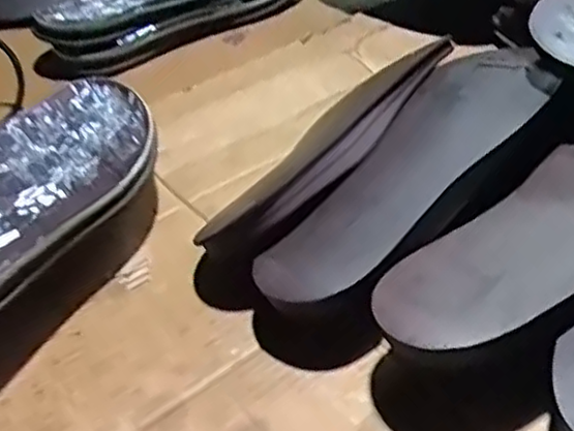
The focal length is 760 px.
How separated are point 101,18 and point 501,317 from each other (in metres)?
0.464

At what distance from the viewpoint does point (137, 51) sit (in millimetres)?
699

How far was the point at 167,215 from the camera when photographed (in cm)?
55.1

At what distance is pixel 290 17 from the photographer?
784 millimetres

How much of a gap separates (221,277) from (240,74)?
0.867 feet

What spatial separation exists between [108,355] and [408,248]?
18.5 cm

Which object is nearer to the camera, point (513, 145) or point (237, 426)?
point (237, 426)

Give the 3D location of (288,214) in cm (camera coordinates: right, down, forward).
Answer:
(0.1, -0.1, 45.5)

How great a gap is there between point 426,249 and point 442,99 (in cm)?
14.6

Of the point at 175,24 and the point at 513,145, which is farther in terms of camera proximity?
the point at 175,24

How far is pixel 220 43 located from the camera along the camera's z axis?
735 millimetres

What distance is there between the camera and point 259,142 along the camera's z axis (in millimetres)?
639

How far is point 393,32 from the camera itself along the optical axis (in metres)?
0.735

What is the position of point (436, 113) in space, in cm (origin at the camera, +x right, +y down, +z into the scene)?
(10.2, -7.0, 51.8)

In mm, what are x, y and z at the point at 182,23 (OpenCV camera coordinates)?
(-97, -179, 721)

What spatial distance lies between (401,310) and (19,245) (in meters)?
0.221

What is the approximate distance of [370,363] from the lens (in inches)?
16.94

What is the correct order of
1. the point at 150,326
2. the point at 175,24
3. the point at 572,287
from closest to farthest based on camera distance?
the point at 572,287 → the point at 150,326 → the point at 175,24

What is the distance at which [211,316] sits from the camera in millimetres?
463

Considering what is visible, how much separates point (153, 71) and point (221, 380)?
1.198 feet

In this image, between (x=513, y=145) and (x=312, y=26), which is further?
(x=312, y=26)

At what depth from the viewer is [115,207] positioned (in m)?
0.495

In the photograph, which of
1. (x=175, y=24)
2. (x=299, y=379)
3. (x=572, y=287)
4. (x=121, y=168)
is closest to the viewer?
(x=572, y=287)
